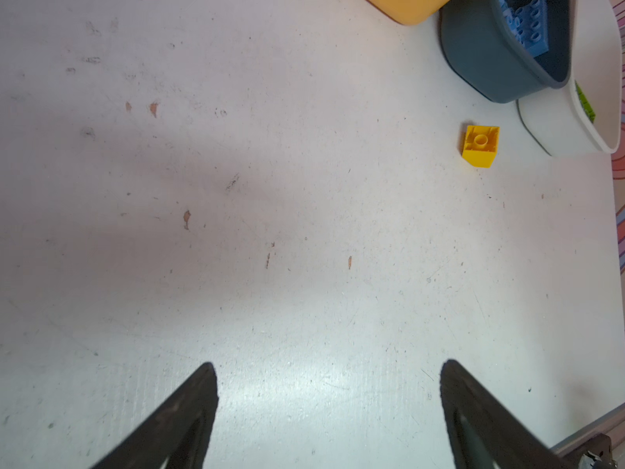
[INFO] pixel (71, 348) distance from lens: 13.9 cm
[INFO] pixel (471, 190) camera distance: 29.4 cm
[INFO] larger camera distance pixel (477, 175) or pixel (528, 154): pixel (528, 154)
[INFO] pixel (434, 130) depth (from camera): 27.2 cm
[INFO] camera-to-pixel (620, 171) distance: 55.1 cm
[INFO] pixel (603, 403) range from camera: 42.0 cm
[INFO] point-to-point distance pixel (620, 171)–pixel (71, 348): 93.2 cm
